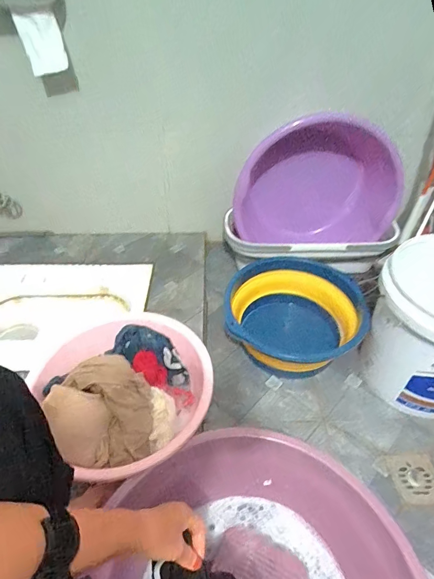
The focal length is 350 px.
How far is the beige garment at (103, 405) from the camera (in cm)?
64.5
